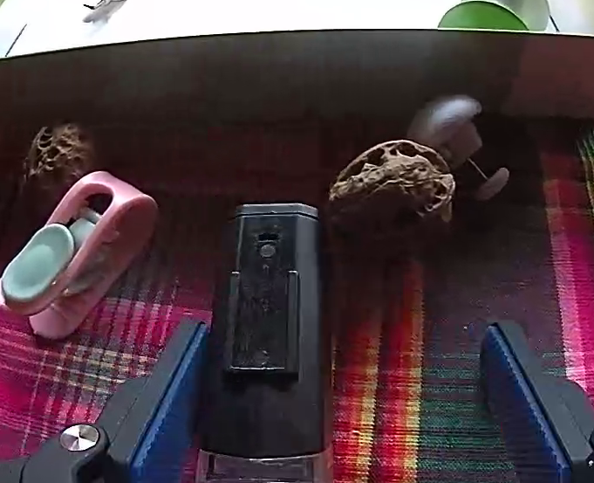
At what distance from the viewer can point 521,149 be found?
15.5 centimetres

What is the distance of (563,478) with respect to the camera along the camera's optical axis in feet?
0.22

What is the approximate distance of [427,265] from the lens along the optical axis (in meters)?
0.14

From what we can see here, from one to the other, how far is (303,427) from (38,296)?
6.9 cm

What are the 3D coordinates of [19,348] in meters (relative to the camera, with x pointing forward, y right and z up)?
(0.133, -0.077, -0.031)

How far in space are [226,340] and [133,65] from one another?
8.9 cm

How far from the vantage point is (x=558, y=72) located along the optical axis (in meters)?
0.14

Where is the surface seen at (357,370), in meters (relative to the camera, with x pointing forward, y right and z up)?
(0.124, 0.014, -0.031)

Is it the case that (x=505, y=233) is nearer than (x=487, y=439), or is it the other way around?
(x=487, y=439)

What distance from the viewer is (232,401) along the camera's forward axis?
0.10 m

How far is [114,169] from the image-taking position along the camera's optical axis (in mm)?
164

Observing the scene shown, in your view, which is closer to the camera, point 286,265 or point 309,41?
point 286,265

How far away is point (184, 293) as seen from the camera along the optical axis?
0.14 m

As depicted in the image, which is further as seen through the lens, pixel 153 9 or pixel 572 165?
pixel 153 9

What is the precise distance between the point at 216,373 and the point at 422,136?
78 mm

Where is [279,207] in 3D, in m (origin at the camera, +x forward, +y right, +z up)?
(0.127, -0.004, 0.008)

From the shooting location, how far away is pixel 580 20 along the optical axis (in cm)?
16.2

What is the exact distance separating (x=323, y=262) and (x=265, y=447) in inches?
1.79

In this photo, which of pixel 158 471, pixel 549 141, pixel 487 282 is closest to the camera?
pixel 158 471

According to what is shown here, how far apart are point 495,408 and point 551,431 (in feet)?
0.10

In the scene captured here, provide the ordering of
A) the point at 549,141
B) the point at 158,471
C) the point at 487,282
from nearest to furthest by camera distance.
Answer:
the point at 158,471
the point at 487,282
the point at 549,141

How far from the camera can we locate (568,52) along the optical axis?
0.443ft
